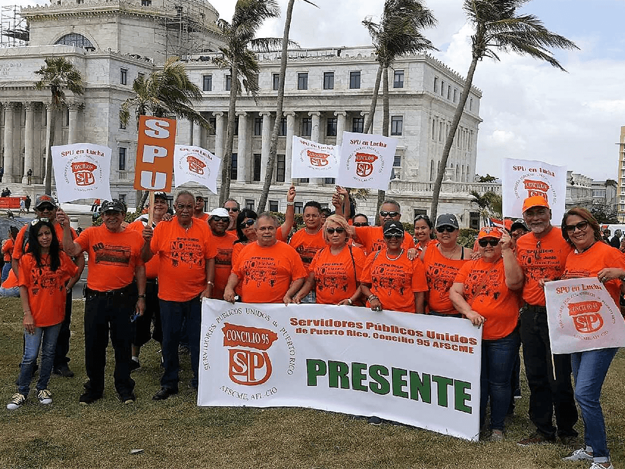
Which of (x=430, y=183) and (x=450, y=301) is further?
(x=430, y=183)

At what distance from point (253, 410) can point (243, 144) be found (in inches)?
2266

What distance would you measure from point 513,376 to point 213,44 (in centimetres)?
7203

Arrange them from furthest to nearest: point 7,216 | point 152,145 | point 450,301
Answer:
point 7,216, point 152,145, point 450,301

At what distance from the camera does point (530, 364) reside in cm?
584

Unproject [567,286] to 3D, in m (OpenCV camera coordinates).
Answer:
(1.93, 0.39, 5.26)

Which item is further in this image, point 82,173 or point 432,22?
point 432,22

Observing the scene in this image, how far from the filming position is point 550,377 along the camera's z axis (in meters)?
5.83

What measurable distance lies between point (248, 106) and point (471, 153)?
78.7 feet

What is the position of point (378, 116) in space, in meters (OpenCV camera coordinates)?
(5.47, -9.81, 58.21)

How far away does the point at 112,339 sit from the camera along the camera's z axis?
23.4 feet

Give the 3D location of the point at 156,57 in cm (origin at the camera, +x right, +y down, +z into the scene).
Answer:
(-1552, -1761, 7043)

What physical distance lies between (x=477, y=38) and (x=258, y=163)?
39905 millimetres

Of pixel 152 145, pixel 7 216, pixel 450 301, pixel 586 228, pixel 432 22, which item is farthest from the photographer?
pixel 432 22

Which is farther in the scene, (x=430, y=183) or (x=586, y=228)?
(x=430, y=183)

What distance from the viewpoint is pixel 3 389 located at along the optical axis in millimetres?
7602

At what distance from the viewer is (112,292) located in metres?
6.95

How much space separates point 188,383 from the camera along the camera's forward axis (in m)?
7.79

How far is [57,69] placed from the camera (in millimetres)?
42142

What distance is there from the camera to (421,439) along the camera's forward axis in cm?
599

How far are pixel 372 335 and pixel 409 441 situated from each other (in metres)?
1.00

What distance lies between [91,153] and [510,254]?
255 inches

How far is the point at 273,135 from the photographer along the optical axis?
106 ft
